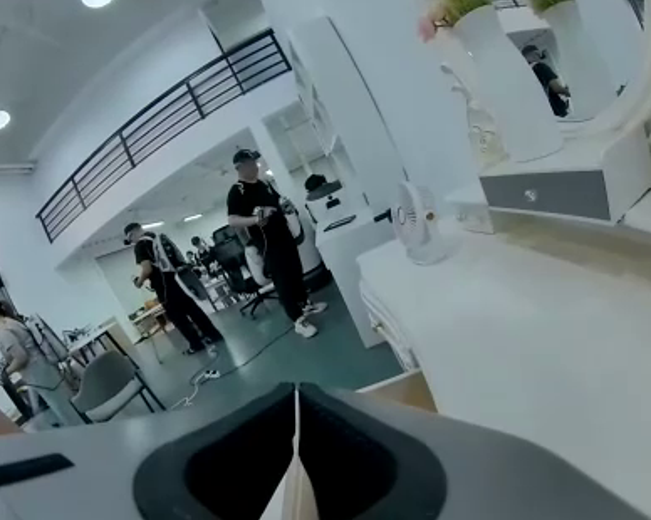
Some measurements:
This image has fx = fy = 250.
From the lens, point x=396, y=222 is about 24 inches away.
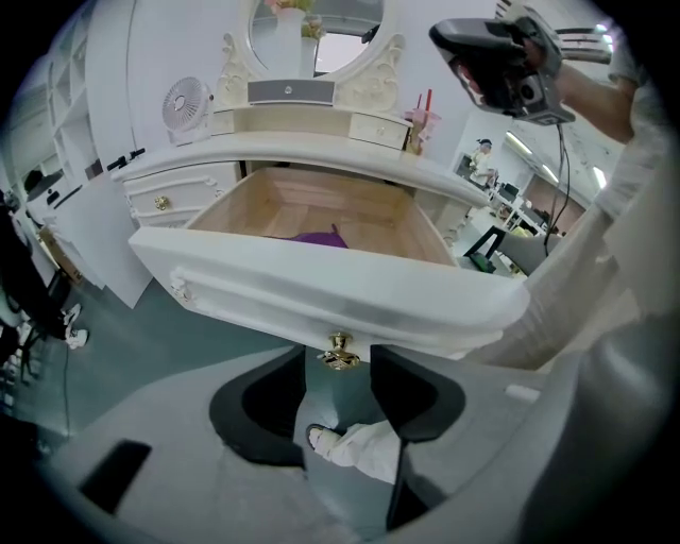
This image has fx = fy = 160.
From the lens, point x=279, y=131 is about 16 inches away.
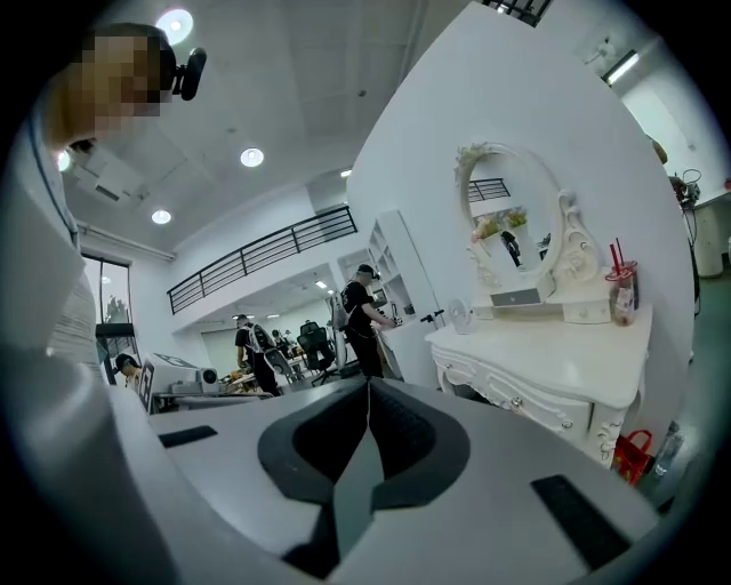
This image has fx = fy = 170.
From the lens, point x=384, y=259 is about 82 inches away.
